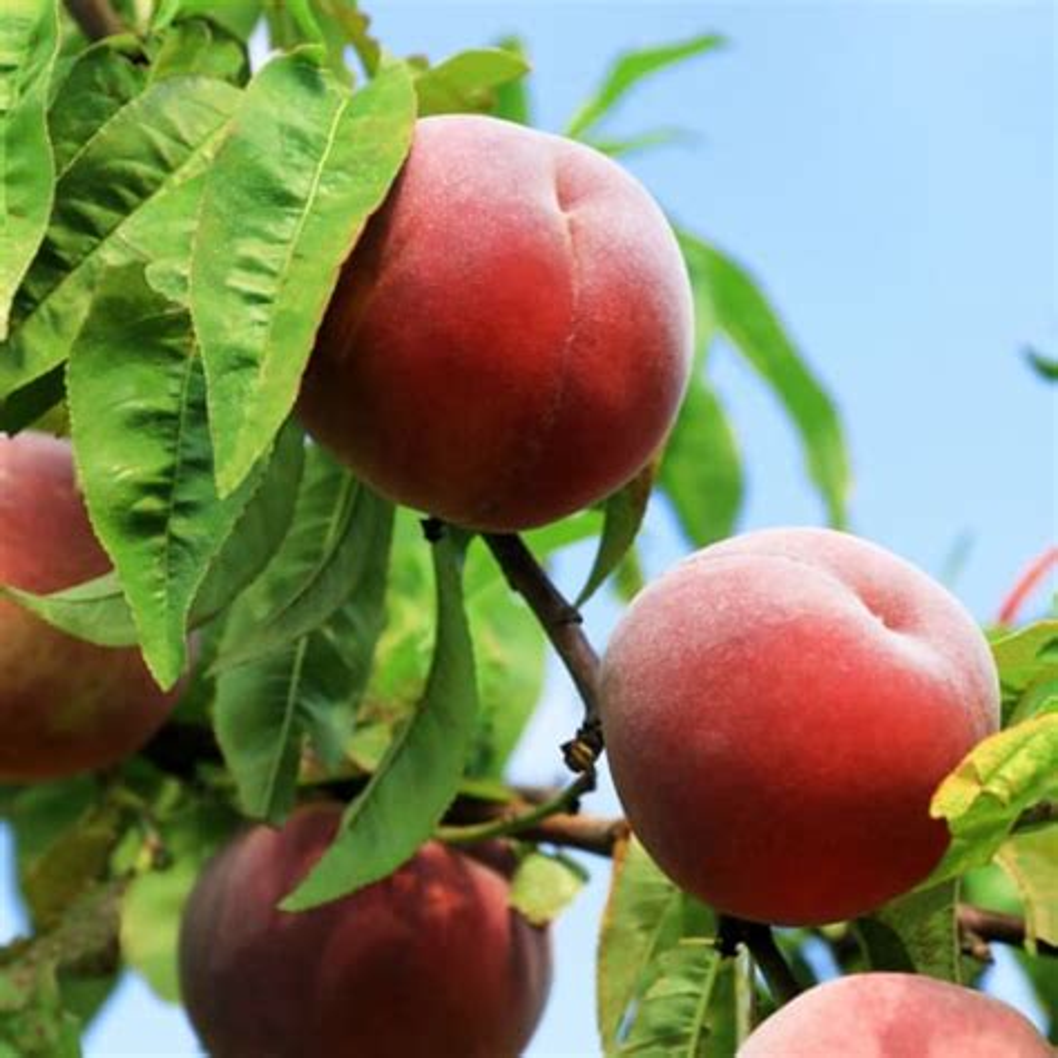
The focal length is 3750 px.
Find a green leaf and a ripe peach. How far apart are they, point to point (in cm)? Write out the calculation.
Green leaf: pixel (286, 237), depth ≈ 66.4 cm
Ripe peach: pixel (505, 331), depth ≈ 69.0 cm
Gap in the image plane ≈ 4.1 cm
Depth gap = 69.0 - 66.4 = 2.6 cm
Distance = √(gap in the image plane² + depth gap²) = √(4.1² + 2.6²) = 4.9 cm
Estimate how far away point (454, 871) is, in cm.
88.4
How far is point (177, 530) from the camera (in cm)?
65.9
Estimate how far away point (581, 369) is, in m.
0.69
